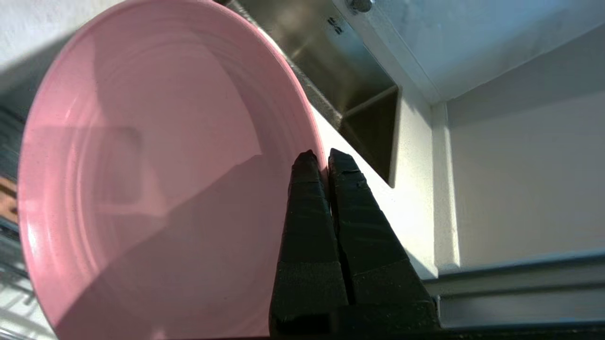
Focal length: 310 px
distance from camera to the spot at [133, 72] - 19 cm
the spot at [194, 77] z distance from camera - 18 cm
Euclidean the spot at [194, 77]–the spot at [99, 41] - 6 cm
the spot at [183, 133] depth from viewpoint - 19 cm
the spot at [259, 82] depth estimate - 15 cm
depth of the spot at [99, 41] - 18 cm
